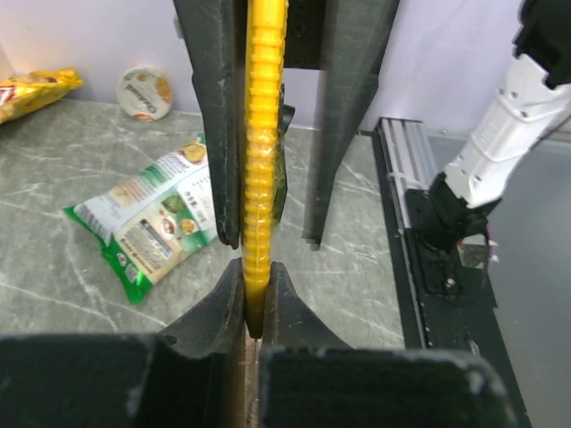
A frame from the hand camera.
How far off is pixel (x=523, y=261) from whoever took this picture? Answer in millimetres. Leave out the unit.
647
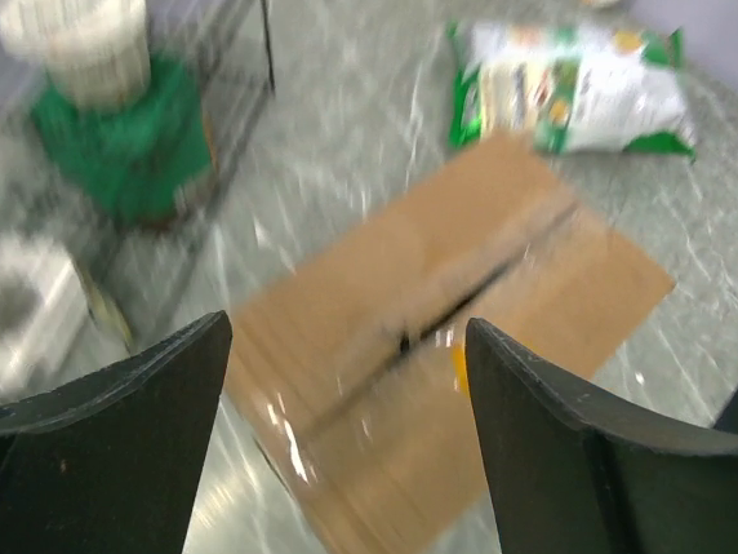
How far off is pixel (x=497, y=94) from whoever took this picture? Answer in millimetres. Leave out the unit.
519
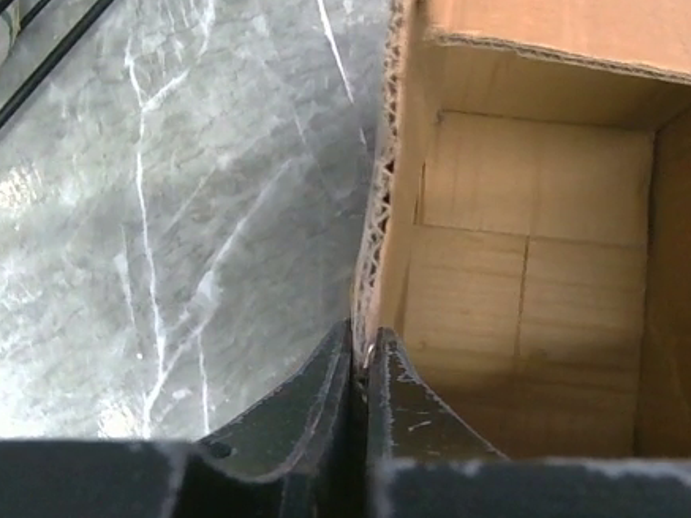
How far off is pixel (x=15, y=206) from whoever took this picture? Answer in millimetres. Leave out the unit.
289
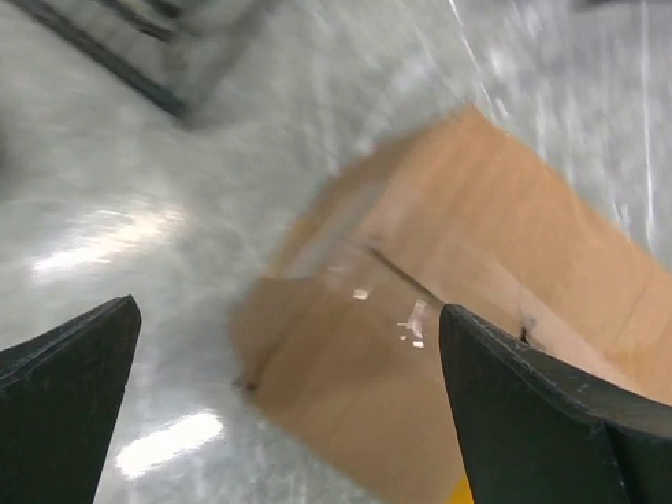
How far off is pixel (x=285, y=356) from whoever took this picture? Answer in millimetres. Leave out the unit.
201
